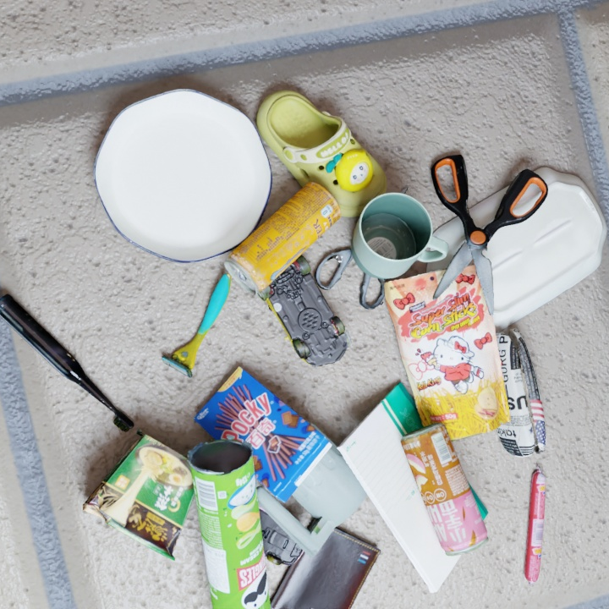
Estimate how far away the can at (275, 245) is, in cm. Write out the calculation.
Opposite edges: (237, 283), (328, 192)
Actual span: about 15.2 cm
Apparent span = sqrt((328 - 237)^2 + (283 - 192)^2) = 129 px
Focal length: about 780 px
Depth = focal length * actual span / apparent span = 780 * 15.2 / 129 = 91.9 cm
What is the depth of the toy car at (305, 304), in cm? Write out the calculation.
Opposite edges: (281, 272), (336, 361)
Actual span: about 12.8 cm
Apparent span = sqrt((336 - 281)^2 + (361 - 272)^2) = 105 px
Depth = focal length * actual span / apparent span = 780 * 12.8 / 105 = 95.1 cm
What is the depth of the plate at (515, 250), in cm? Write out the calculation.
Opposite edges: (428, 271), (578, 179)
Actual span: about 23.0 cm
Apparent span = sqrt((578 - 428)^2 + (271 - 179)^2) = 176 px
Depth = focal length * actual span / apparent span = 780 * 23.0 / 176 = 101.9 cm
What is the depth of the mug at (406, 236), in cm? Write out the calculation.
Opposite edges: (351, 251), (430, 219)
Actual span: about 10.2 cm
Apparent span = sqrt((430 - 351)^2 + (251 - 219)^2) = 85 px
Depth = focal length * actual span / apparent span = 780 * 10.2 / 85 = 93.6 cm
